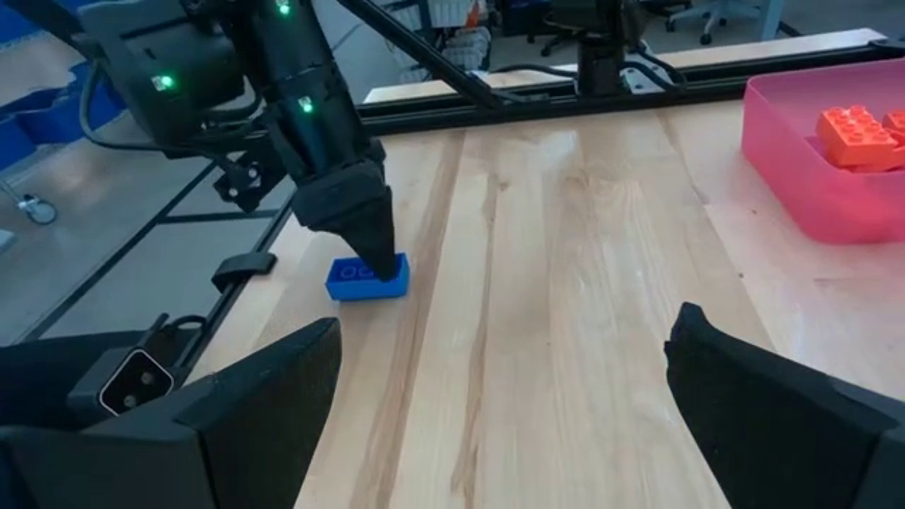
Query: To shrink the gap between the orange brick at (859, 143) and the blue block at (354, 284), which way in the picture should the orange brick at (859, 143) be slid, left or right?
Result: Left
Query: Scanning the image right to left, which of the orange brick at (859, 143) or the blue block at (354, 284) would the arm reach last?
Result: The blue block
Query: Reading the photo as a north-up map, which of the orange brick at (859, 143) or the blue block at (354, 284) would you reach first when walking in from its southern edge?
Result: The blue block
